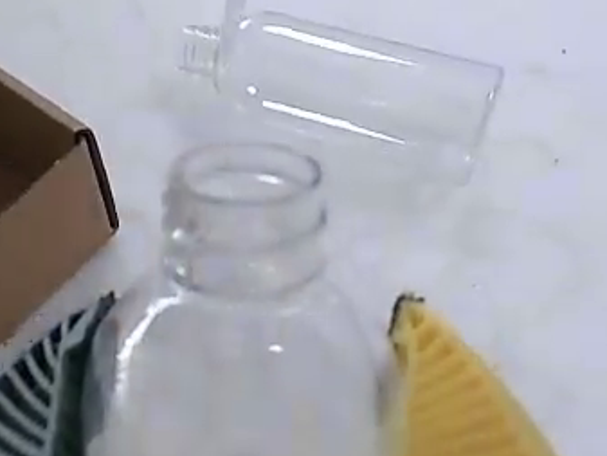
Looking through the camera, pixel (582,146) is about 31 centimeters away.
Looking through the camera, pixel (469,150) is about 31 centimeters away.
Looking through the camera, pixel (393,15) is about 35 centimeters away.
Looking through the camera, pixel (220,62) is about 33 centimeters away.
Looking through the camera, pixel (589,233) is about 28 centimeters away.
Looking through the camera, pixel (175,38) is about 34 centimeters away.
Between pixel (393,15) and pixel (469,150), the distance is 8 centimeters.
